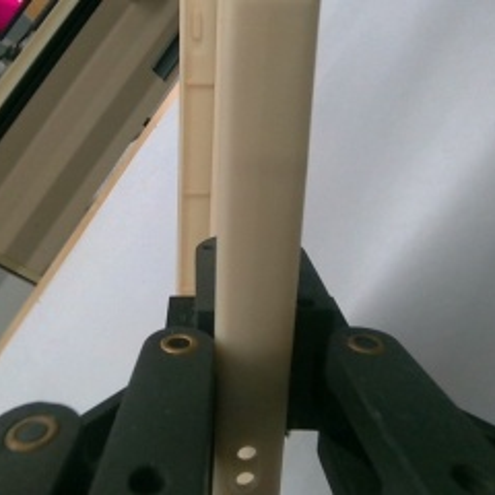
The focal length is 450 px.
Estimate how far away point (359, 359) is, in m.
0.069
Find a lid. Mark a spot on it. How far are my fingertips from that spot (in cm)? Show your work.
Where the fingertips would meet: pixel (239, 276), depth ≈ 11.4 cm
Lid: pixel (262, 207), depth ≈ 6.6 cm
Ahead = object depth - fingertip depth = 6.6 - 11.4 = -4.8 cm
Right of the fingertips ≈ 0.0 cm
Down from the fingertips ≈ -1.3 cm
Total distance = √(ahead² + right² + down²) = √((-4.8)² + 0.0² + (-1.3)²) = 5.0 cm
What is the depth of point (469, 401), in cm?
12.8
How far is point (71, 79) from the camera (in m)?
1.376
